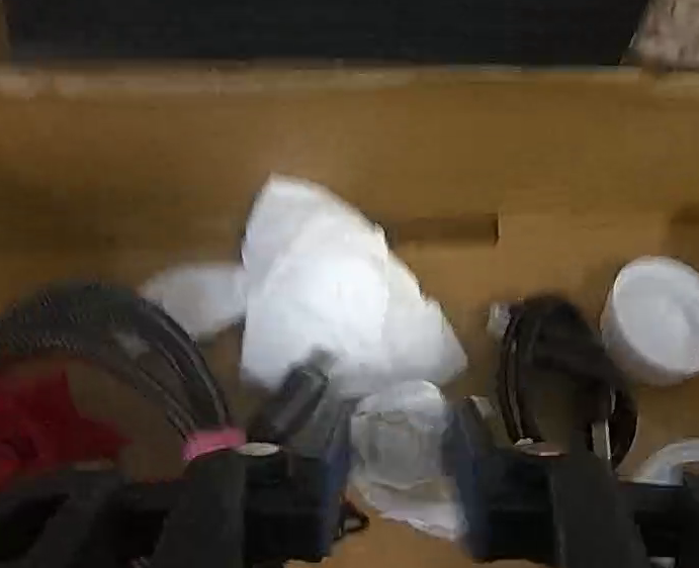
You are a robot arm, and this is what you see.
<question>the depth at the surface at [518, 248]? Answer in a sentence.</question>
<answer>The distance from the camera to the surface at [518, 248] comes out to 0.25 m.</answer>
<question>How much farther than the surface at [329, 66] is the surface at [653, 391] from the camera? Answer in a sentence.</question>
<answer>The difference in camera distance, the surface at [653, 391] minus the surface at [329, 66], is 0.03 m.</answer>
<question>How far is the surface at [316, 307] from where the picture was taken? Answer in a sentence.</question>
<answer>Relative to the camera, the surface at [316, 307] sits at a depth of 0.20 m.</answer>
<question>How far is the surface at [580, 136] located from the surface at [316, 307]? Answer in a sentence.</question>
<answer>Measured point to point, the surface at [580, 136] and the surface at [316, 307] are 0.09 m apart.</answer>
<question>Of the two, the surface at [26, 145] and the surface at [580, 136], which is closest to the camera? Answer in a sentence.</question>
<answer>Of the surface at [26, 145] and the surface at [580, 136], the one in front from the camera's view is the surface at [26, 145].</answer>
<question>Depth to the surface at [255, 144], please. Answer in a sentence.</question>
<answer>The z-distance from the camera to the surface at [255, 144] is 0.20 m.</answer>
